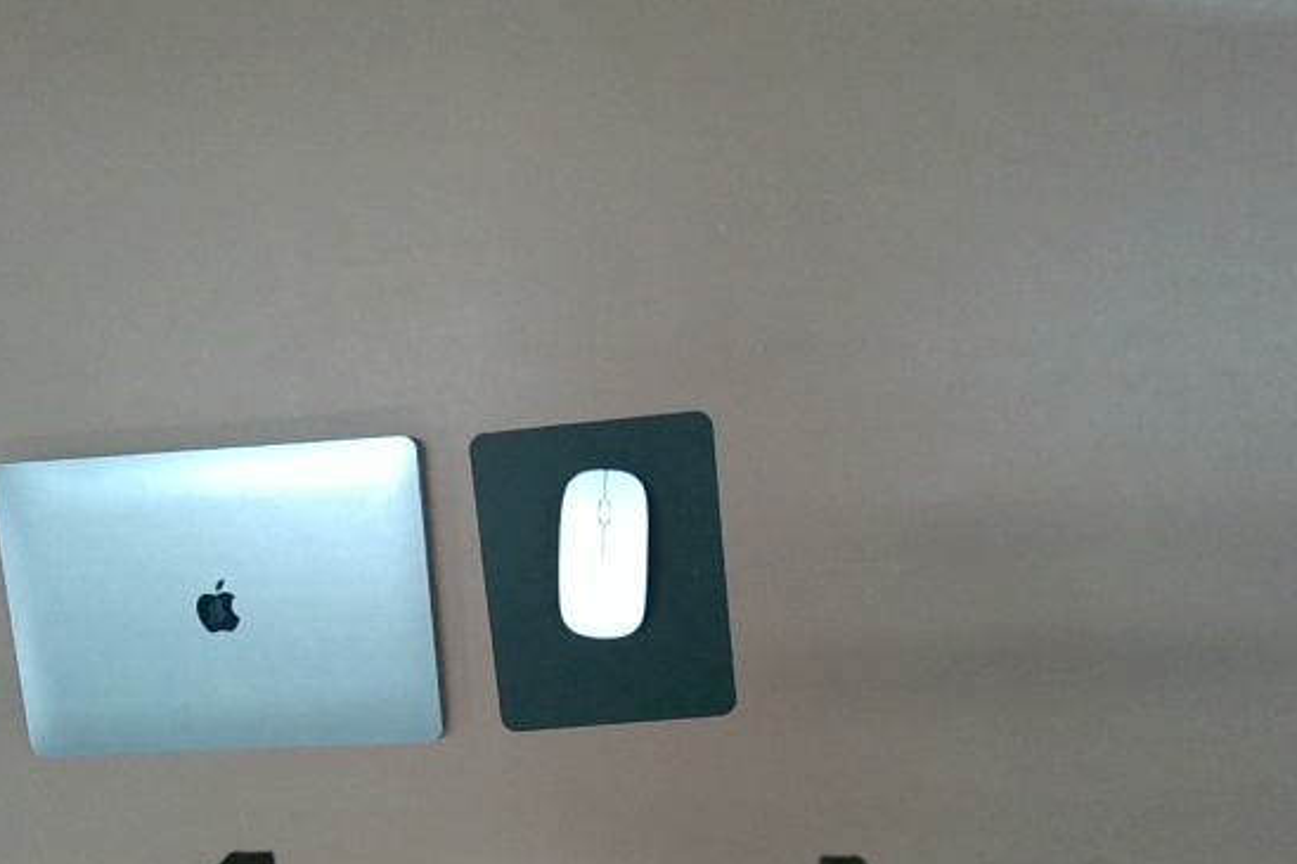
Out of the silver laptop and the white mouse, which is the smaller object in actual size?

The white mouse.

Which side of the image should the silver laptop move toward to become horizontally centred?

Right.

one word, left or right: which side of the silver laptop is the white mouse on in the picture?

Right.

